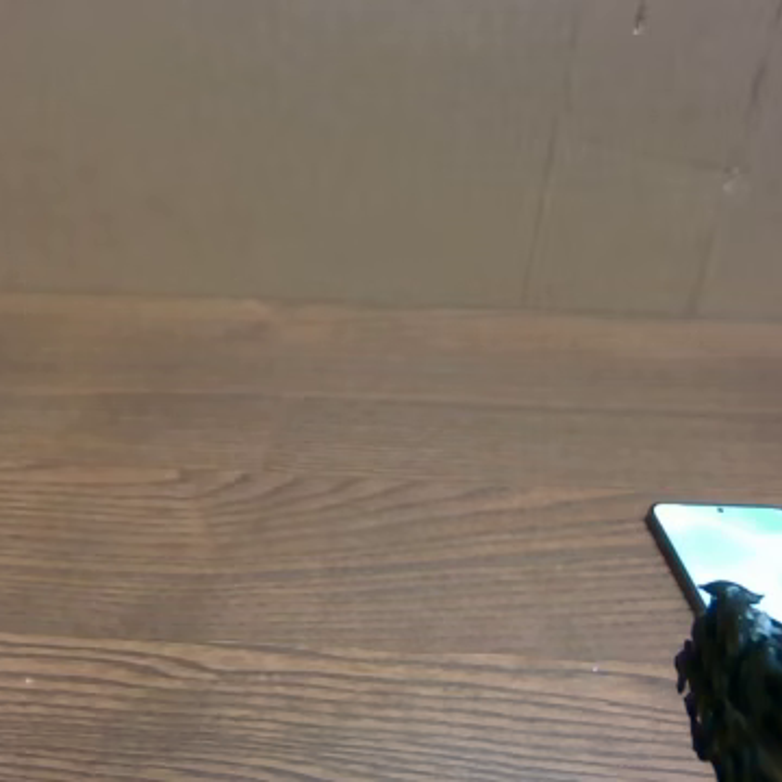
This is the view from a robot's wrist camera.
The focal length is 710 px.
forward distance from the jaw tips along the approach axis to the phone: 20.7 centimeters.
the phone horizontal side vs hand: Right.
